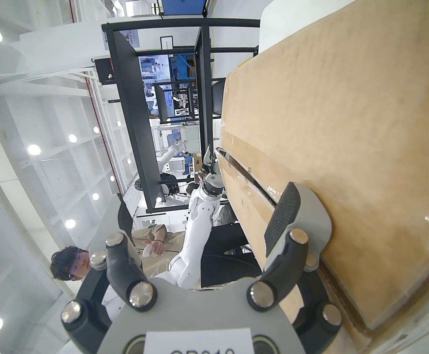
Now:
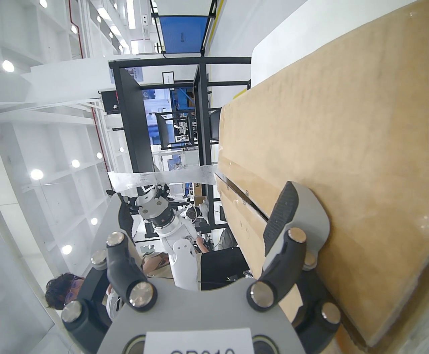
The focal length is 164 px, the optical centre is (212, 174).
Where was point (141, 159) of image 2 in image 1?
[140, 134]
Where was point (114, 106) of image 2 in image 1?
[109, 75]
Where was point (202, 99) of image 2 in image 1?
[204, 67]
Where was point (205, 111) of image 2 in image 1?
[208, 81]
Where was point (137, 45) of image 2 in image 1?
[133, 7]
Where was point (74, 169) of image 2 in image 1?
[71, 144]
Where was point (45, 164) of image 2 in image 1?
[42, 139]
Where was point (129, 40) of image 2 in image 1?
[124, 1]
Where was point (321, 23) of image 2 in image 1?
out of view
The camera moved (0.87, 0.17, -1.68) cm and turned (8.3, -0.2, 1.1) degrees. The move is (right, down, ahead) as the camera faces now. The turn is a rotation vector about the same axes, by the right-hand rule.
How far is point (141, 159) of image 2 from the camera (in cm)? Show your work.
Same point in image 1: (140, 134)
Lens distortion: small
Corrected for the turn = (140, 134) rotated by (-8.3, 0.2, -1.1) degrees = (142, 160)
Shift in x = 142 - 141 = 1 px, too small to triangulate
Depth by eye ≈ 73.9 cm
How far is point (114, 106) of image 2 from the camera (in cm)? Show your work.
Same point in image 1: (109, 75)
Lens distortion: too large to triangulate
Depth by eye ≈ 260.3 cm
